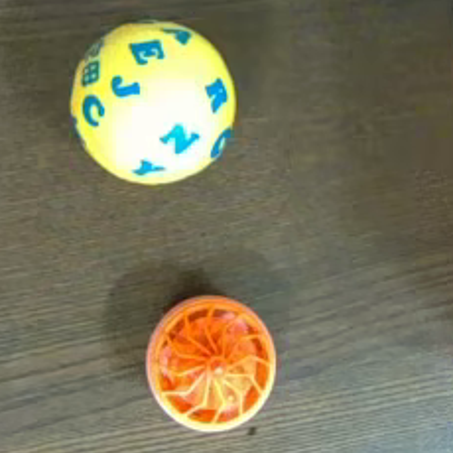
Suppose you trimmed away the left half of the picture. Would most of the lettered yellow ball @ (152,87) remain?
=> no
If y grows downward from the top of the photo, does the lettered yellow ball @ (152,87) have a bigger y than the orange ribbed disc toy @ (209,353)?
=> no
